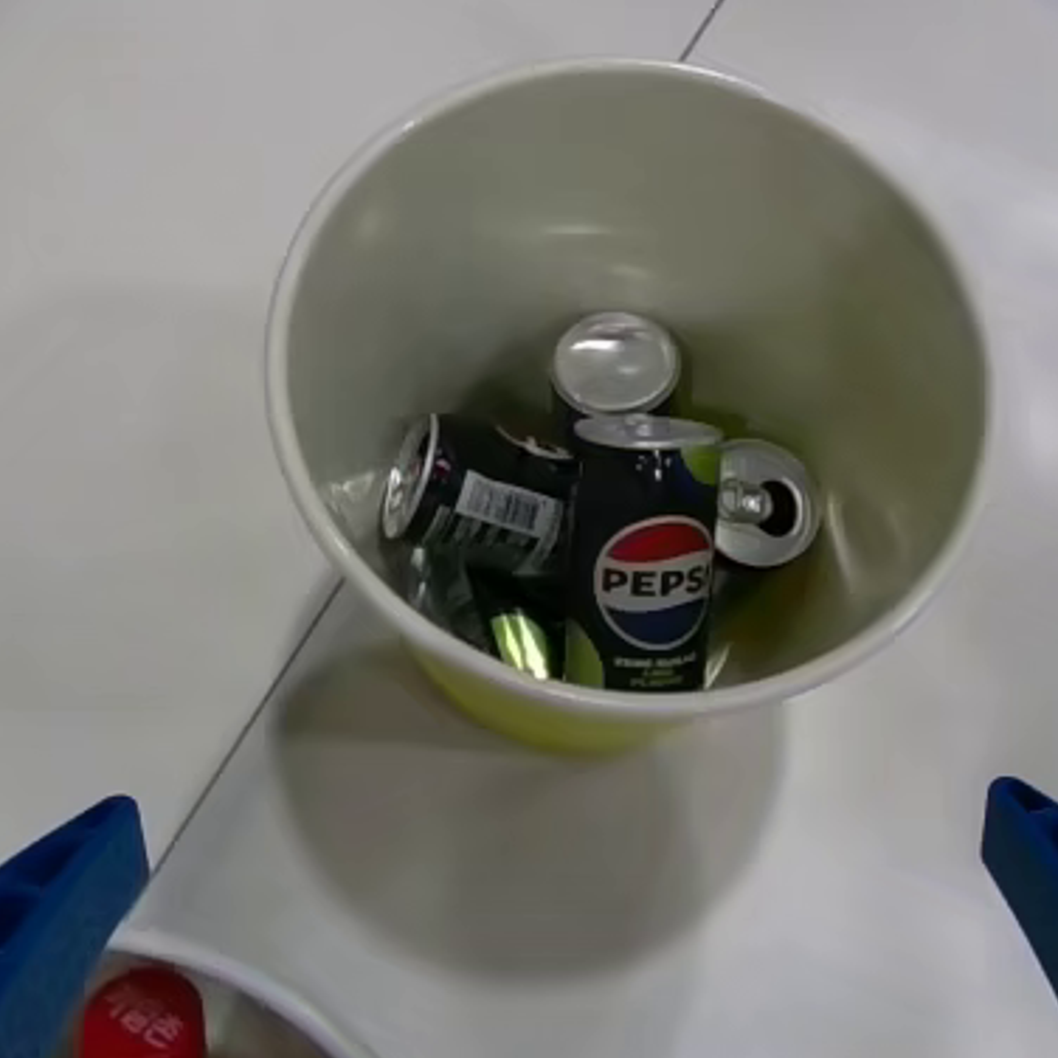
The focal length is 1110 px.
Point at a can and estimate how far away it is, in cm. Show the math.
Position in the image: (642, 519)
Edges: (572, 549), (713, 559)
Apparent size = √((713 - 572)² + (559 - 549)²) = 141 px
Real size ≈ 4.8 cm
Distance from the camera = focal length × real size / apparent size = 1110 × 4.8 / 141 = 37.8 cm
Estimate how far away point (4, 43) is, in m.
0.608
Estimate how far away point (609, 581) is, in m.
0.373
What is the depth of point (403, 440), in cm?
40.8
